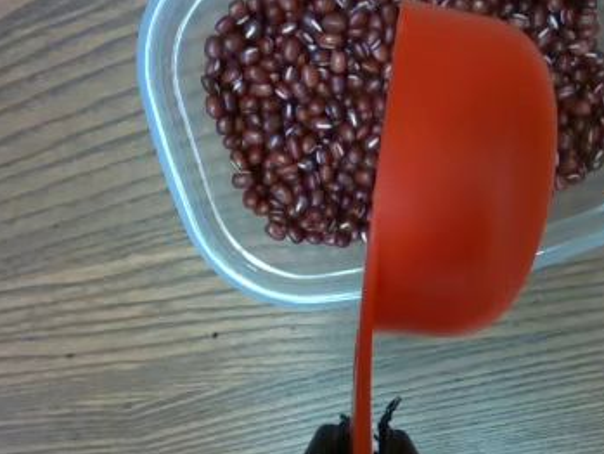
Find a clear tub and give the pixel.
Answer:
[175,115]

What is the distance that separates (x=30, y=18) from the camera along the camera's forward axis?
258 mm

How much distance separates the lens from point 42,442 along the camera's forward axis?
30.7 cm

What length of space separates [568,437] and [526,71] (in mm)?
215

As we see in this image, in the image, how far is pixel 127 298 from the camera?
0.28m

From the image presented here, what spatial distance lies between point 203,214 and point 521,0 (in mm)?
129

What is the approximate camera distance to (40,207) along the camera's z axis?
27.7 centimetres

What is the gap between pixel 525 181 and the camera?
3.69 inches

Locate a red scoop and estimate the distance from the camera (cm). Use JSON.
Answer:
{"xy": [459, 165], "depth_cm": 9.2}

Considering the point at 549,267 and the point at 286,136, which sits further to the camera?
the point at 549,267

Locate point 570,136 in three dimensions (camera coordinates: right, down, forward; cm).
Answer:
(9.4, -3.2, 18.7)

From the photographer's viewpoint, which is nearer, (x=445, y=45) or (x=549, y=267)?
(x=445, y=45)

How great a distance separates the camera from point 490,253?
9.3 cm

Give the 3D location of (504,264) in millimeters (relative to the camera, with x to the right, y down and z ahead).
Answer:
(35, 6, 95)

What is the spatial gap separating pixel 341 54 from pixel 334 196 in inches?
1.96

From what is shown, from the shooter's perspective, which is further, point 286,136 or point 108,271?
point 108,271

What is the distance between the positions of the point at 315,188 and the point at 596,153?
99mm

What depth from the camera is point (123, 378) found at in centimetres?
28.9

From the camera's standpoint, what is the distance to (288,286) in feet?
0.59
